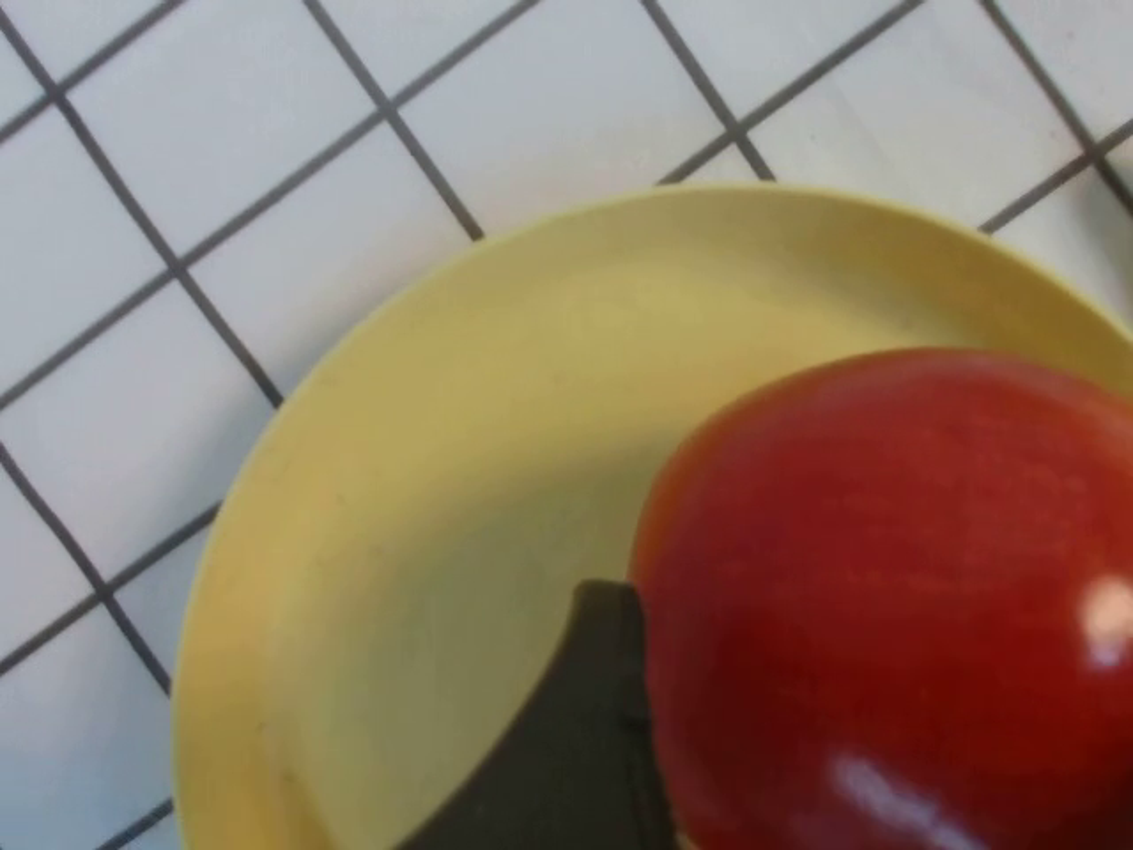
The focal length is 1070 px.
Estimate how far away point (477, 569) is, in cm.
20.1
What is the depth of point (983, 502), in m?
0.100
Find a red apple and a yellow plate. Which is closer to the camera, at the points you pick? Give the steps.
Red apple: at (882, 553), depth ≈ 10.1 cm
Yellow plate: at (457, 470), depth ≈ 20.0 cm
Comparison: 10.1 < 20.0
Closer: red apple
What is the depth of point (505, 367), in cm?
19.8
